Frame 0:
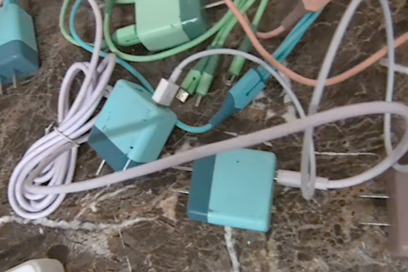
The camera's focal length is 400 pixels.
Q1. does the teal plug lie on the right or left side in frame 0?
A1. Left.

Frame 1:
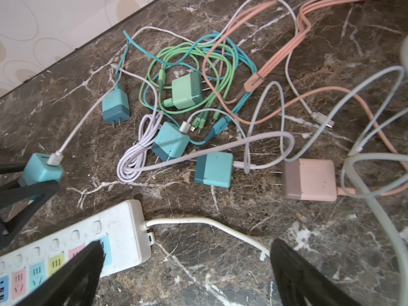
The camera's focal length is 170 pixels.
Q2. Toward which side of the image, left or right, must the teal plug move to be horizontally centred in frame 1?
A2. Right.

